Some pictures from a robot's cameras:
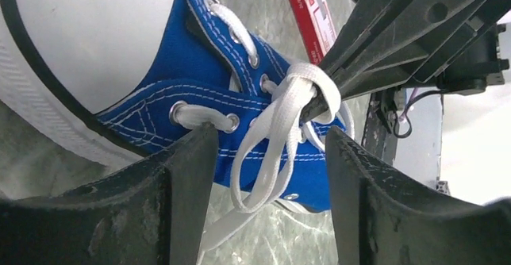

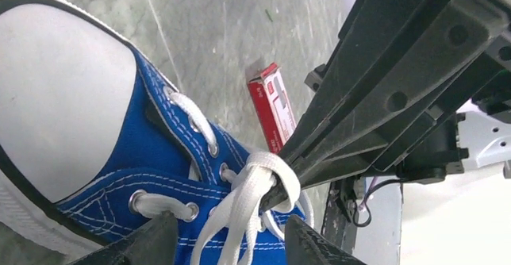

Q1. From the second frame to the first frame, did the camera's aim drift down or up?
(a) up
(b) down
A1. (b)

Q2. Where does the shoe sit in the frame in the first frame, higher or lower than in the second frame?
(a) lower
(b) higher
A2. (b)

